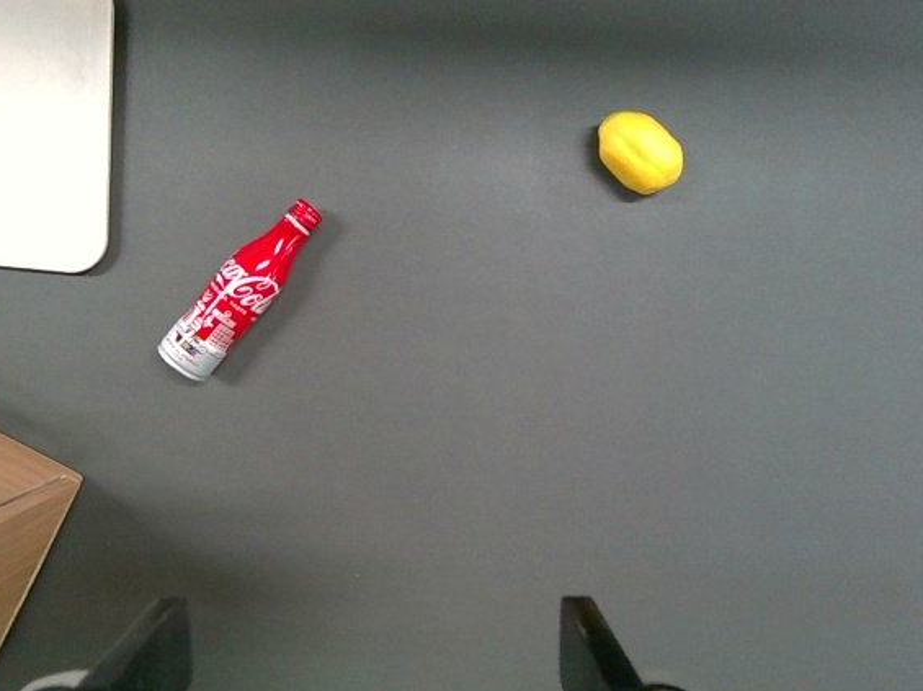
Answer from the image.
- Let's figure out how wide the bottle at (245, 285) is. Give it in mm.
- 49 millimetres
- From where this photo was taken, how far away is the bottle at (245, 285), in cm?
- 54 centimetres
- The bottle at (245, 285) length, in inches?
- 7 inches
